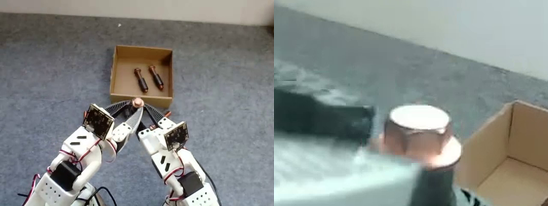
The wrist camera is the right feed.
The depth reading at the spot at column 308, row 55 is 55.1 centimetres.
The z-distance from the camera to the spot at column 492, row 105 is 44.6 centimetres.
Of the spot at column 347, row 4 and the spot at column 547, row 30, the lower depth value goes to the spot at column 547, row 30.
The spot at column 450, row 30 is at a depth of 54.1 centimetres.
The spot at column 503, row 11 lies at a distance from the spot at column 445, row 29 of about 7.9 centimetres.
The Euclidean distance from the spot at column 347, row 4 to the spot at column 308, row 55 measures 10.9 centimetres.
